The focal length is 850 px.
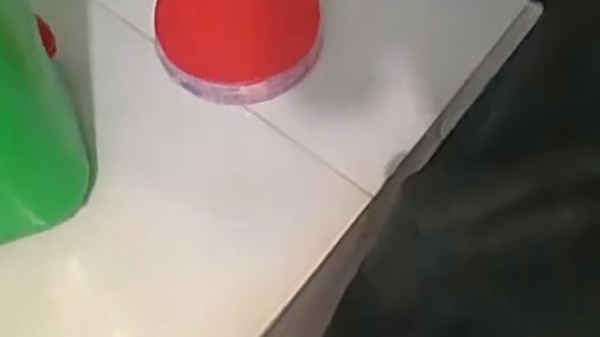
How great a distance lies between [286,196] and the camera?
589 millimetres

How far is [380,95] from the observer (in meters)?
0.61

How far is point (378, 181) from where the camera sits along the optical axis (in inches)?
23.22

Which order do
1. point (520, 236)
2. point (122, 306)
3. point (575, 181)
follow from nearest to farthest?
point (575, 181) → point (520, 236) → point (122, 306)

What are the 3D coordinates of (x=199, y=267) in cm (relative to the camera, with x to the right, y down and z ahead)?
(-6.8, 6.6, 56.9)

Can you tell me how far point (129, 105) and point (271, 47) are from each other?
0.11m

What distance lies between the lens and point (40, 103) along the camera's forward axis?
1.586 ft

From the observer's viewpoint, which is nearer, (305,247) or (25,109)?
(25,109)

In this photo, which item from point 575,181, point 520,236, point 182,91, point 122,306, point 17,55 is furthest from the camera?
point 182,91

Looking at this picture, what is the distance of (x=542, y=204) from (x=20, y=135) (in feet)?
0.97

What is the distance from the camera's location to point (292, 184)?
1.940 feet

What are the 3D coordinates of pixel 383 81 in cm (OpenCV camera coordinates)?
(5.9, -6.2, 60.7)

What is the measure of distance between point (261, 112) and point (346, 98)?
61 millimetres

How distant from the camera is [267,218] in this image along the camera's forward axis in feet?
1.92

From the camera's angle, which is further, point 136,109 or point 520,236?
point 136,109

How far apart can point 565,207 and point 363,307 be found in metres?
0.23

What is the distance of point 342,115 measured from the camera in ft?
1.98

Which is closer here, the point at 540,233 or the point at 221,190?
the point at 540,233

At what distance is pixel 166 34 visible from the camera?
1.916 ft

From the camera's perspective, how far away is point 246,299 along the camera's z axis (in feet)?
1.84

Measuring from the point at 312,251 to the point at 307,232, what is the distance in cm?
1.4

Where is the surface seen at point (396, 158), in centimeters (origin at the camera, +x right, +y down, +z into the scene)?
(6.6, -0.7, 59.2)

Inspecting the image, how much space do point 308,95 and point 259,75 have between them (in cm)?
4.0
